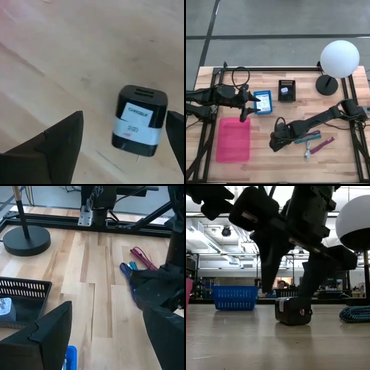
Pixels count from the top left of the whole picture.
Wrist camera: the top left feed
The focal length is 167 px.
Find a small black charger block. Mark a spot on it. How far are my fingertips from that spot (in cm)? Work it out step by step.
Where the fingertips would meet: at (128, 119), depth ≈ 10.9 cm
Small black charger block: at (139, 121), depth ≈ 10.3 cm
Ahead = object depth - fingertip depth = 10.3 - 10.9 = -0.6 cm
Right of the fingertips ≈ 0.7 cm
Down from the fingertips ≈ 0.0 cm
Total distance = √(ahead² + right² + down²) = √((-0.6)² + 0.7² + 0.0²) = 0.9 cm
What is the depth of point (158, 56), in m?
0.12
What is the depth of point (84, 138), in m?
0.16
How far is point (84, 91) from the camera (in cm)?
14.5
